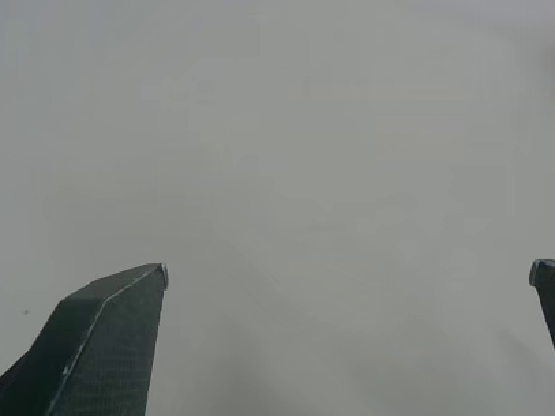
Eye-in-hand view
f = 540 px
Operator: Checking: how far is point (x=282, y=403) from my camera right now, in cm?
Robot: Approx. 13 centimetres
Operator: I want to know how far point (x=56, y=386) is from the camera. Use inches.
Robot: Approx. 2 inches
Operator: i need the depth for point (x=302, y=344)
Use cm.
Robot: Approx. 14 centimetres
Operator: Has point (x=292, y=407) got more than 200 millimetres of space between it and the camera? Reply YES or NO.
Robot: NO
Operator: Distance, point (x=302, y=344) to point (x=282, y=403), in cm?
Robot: Approx. 2 centimetres
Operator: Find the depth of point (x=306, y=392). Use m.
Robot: Approx. 0.13 metres
